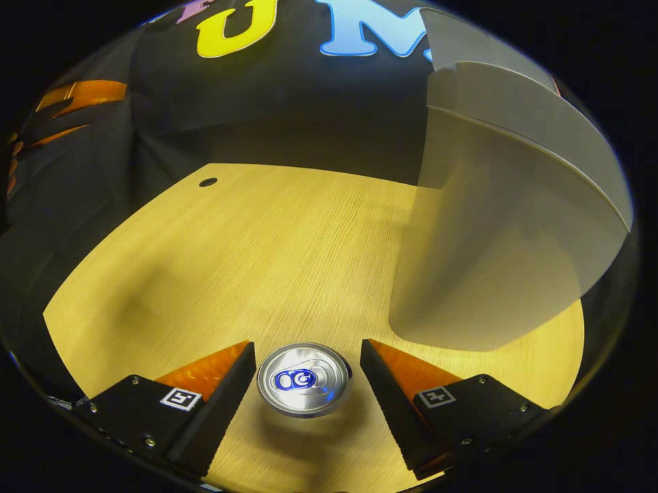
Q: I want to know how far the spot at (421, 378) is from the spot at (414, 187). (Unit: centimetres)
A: 50.2cm
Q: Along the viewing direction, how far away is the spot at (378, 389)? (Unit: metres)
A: 0.102m
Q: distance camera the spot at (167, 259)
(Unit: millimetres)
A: 320mm
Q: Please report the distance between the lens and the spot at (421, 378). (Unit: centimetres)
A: 8.7cm
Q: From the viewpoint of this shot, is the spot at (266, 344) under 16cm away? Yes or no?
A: no
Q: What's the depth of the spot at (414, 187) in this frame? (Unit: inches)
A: 19.5in
